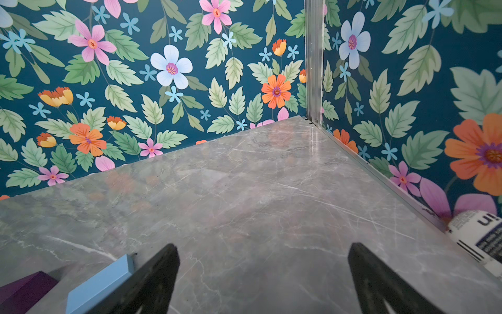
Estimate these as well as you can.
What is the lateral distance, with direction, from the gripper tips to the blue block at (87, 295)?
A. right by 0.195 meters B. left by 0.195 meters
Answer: B. left by 0.195 meters
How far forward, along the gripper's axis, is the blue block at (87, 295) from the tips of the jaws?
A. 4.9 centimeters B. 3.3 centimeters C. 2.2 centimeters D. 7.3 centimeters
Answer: A. 4.9 centimeters
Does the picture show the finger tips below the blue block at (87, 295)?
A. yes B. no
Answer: B. no
